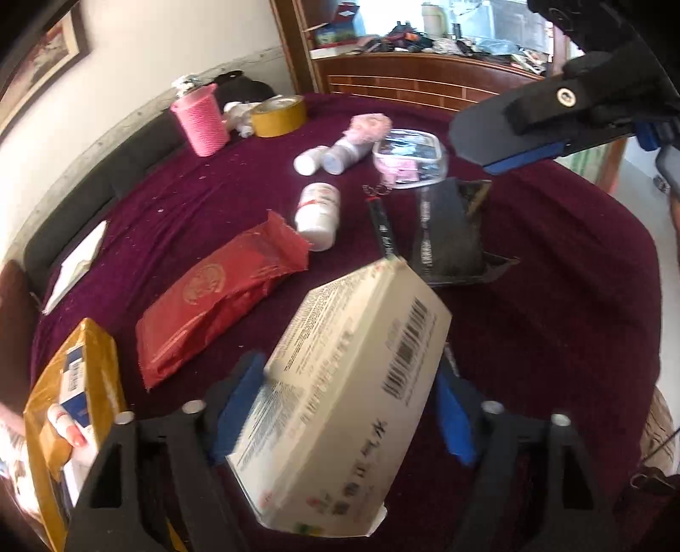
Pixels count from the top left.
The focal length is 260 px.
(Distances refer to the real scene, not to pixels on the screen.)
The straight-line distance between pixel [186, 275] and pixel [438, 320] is 19.4 cm.
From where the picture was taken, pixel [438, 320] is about 10.0 cm away.
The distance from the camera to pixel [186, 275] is 19.2 cm.
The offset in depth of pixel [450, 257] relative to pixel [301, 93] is -116.7 cm.
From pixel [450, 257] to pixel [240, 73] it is 171.6 cm.
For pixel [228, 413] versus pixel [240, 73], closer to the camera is pixel [228, 413].
